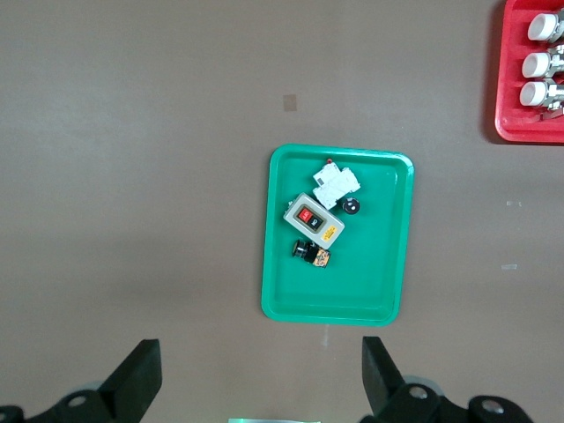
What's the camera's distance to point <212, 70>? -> From the viewpoint of this photo, point <212, 70> is 61.1 centimeters away.
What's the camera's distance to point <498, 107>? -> From the viewpoint of this photo, point <498, 107> is 61.7 centimeters away.
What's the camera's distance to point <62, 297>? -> From the viewpoint of this photo, point <62, 297> is 65.4 centimeters away.
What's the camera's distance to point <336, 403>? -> From the viewpoint of this photo, point <336, 403> is 69.9 centimeters away.
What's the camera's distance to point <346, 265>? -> From the viewpoint of this photo, point <346, 265> is 66.0 centimeters away.
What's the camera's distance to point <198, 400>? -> From the viewpoint of this photo, point <198, 400> is 68.9 centimeters away.
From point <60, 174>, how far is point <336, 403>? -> The estimated distance from point <336, 403> to point <60, 174> is 70.1 centimeters.
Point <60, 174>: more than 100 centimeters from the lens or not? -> No.
